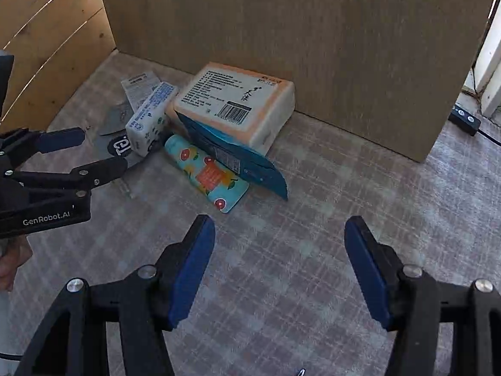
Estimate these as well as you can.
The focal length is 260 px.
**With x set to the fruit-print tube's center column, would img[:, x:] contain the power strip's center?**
yes

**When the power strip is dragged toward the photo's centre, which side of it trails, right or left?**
right

